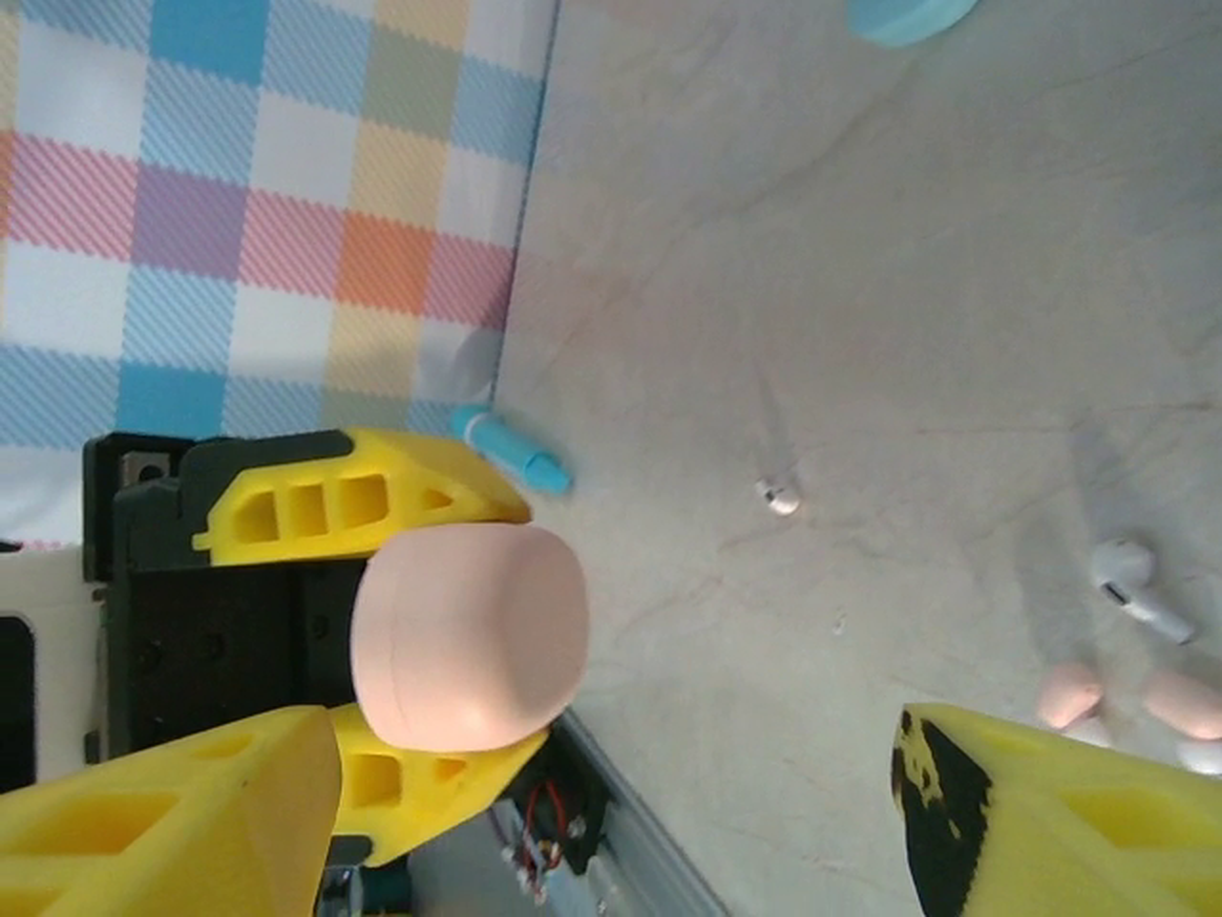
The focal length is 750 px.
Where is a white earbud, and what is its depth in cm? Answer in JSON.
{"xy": [1121, 564], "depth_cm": 21.9}
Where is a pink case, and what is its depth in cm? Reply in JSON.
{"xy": [472, 612], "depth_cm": 12.6}
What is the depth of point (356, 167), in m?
0.724
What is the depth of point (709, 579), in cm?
41.5
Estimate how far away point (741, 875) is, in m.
0.366
